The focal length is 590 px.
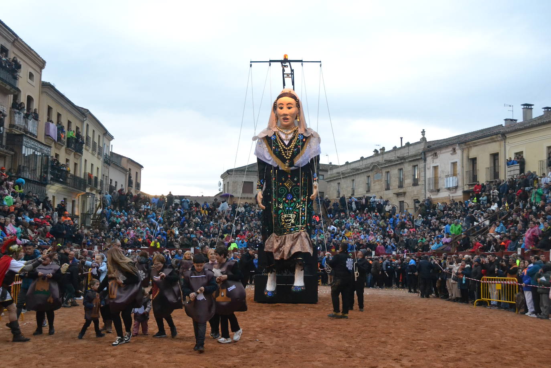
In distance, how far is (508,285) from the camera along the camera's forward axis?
598 inches

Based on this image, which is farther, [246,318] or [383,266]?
[383,266]

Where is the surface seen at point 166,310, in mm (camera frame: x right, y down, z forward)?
(-1651, 1912, 8891)

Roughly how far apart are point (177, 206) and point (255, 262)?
46.5ft

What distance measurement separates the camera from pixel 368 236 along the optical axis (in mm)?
31156

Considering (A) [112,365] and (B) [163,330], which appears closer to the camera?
(A) [112,365]

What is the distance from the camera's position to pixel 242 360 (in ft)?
24.8

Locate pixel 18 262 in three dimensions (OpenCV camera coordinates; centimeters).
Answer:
(-395, 120, 902)

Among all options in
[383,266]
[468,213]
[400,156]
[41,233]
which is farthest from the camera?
[400,156]

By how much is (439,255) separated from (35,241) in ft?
47.3

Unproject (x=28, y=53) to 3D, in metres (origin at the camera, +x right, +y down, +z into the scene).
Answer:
(-12.83, -6.76, 30.47)

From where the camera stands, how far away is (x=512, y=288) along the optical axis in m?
15.0

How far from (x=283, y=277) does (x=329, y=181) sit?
140ft

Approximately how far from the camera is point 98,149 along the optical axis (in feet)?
145

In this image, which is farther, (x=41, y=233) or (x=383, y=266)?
(x=383, y=266)

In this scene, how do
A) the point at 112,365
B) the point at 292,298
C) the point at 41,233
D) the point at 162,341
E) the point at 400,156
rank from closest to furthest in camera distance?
the point at 112,365 → the point at 162,341 → the point at 292,298 → the point at 41,233 → the point at 400,156

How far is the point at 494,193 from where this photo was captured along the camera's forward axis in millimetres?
29422

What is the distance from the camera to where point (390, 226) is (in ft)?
110

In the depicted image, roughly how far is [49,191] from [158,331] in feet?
81.0

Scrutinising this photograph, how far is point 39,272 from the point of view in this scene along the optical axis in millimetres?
9070

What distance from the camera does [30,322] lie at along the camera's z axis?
11188mm

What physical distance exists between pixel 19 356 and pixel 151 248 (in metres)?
17.2

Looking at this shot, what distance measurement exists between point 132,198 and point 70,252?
23.2m
